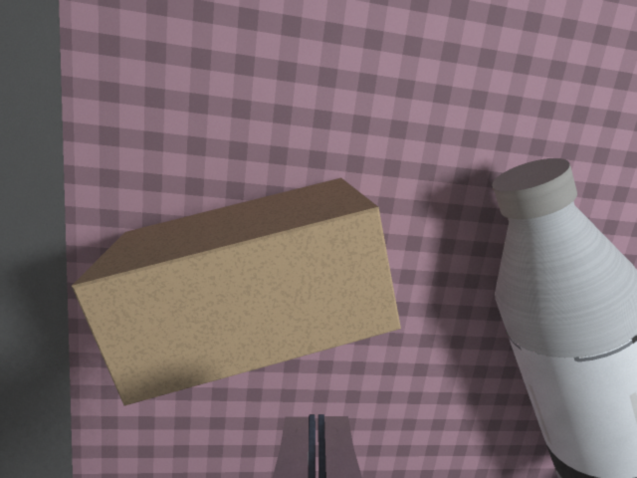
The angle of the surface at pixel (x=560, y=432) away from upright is 23 deg.
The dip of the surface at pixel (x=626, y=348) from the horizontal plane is 6 deg.
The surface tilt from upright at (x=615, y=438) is 69 deg.
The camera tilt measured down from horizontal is 71 deg.
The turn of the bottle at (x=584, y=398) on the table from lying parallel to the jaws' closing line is 66 deg.
